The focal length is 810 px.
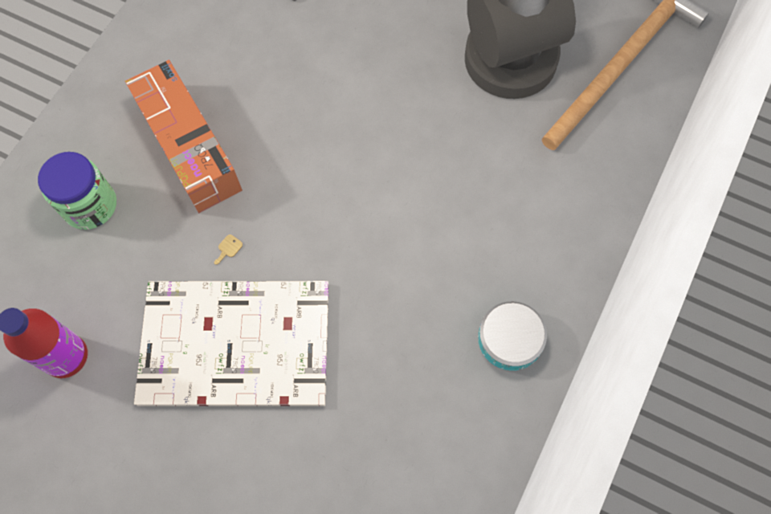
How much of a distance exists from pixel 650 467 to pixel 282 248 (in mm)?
1057

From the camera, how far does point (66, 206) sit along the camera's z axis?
104.6cm

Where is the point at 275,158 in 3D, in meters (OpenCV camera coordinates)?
(-0.158, -0.141, 1.154)

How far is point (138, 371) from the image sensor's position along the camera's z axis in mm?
1031

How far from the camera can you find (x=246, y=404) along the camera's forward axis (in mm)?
1024

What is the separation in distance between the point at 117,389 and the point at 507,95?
0.674m

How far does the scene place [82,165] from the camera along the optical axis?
104.8cm

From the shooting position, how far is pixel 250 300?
106.4cm

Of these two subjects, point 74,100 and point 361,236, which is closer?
point 361,236

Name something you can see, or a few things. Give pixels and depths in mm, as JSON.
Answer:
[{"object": "can", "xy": [511, 336], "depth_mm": 1020}, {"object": "bottle", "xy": [42, 341], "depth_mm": 936}]

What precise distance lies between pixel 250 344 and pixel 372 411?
17.8 cm

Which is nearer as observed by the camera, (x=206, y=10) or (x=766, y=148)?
(x=206, y=10)

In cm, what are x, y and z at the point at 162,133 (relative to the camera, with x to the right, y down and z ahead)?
(-30.3, -16.7, 109.5)

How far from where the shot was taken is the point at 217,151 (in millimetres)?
1084

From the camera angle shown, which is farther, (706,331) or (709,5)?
(706,331)

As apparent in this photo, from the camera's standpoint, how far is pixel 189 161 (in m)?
1.079

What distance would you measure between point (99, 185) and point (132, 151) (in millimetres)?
115

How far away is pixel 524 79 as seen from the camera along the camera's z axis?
1.158m
